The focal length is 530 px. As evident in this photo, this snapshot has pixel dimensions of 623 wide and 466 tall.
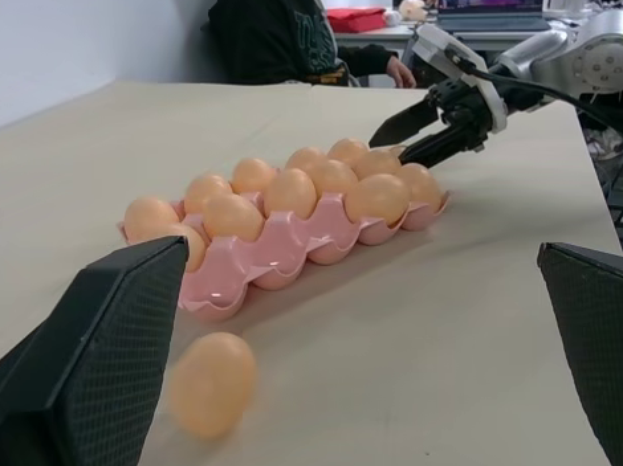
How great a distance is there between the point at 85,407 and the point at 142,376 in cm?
1.5

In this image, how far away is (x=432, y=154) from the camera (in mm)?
420

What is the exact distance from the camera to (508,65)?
1.351ft

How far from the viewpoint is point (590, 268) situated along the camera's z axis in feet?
0.278

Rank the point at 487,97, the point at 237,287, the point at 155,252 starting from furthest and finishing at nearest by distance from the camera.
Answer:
the point at 487,97
the point at 237,287
the point at 155,252

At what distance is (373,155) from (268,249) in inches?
4.82

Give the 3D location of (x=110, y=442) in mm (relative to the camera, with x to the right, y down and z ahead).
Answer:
(-26, 28, 70)

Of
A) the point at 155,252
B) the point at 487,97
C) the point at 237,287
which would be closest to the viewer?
the point at 155,252

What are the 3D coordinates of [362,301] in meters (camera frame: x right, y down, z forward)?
(0.034, 0.045, 0.344)

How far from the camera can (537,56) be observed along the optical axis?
0.404 m

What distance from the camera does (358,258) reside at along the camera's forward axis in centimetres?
38.9

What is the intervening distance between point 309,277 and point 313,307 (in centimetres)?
3.5

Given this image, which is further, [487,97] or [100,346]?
[487,97]

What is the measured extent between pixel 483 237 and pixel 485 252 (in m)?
0.021

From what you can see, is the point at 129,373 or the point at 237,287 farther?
the point at 237,287

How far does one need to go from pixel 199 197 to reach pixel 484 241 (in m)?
0.214

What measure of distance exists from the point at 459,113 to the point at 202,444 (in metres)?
0.303

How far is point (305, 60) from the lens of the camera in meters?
1.189

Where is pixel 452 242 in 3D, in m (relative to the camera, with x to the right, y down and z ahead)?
(0.108, 0.007, 0.397)

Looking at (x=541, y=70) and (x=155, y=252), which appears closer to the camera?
(x=155, y=252)

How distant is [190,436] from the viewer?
0.249 meters

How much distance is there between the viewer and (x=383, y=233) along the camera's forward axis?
38.2 cm

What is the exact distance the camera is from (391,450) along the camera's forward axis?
9.40 inches
